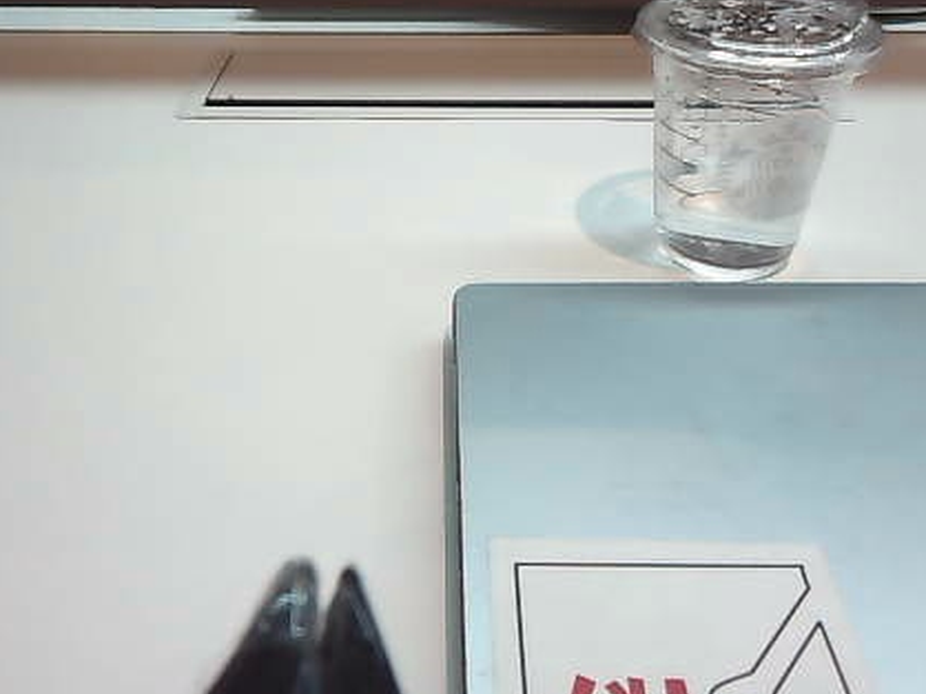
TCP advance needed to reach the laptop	17.4 centimeters
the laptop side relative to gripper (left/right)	right
